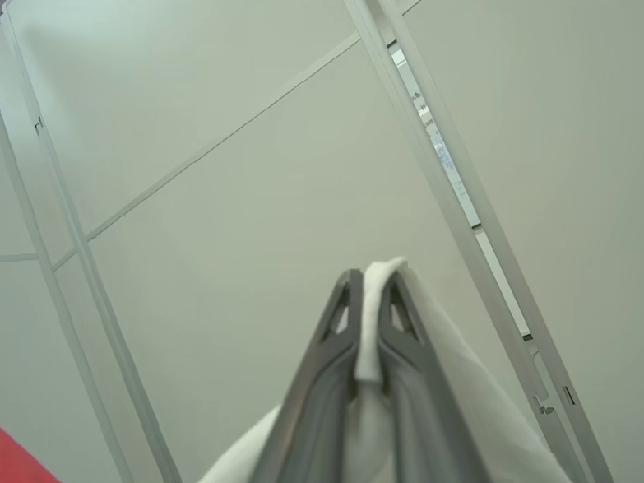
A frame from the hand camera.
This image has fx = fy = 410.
depth to the spot at pixel (x=90, y=244): 120.2 cm.
front-most of the spot at pixel (x=199, y=81), the spot at pixel (x=113, y=352): The spot at pixel (x=199, y=81).
measured depth of the spot at pixel (x=109, y=342): 118.8 cm.
the spot at pixel (x=489, y=280) vs the spot at pixel (x=127, y=41) farther: The spot at pixel (x=127, y=41).
depth of the spot at pixel (x=159, y=332): 109.8 cm.
